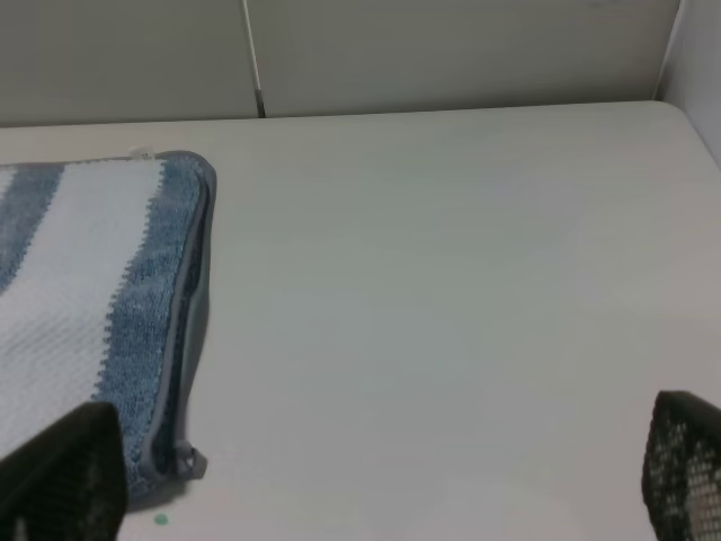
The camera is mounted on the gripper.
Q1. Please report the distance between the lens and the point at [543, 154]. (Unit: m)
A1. 0.615 metres.

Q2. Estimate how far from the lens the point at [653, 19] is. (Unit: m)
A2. 0.642 metres.

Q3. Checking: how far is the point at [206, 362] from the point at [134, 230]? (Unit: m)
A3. 0.142 metres.

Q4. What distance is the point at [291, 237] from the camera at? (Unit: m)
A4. 0.549 metres.

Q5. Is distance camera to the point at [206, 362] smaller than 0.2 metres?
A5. No.

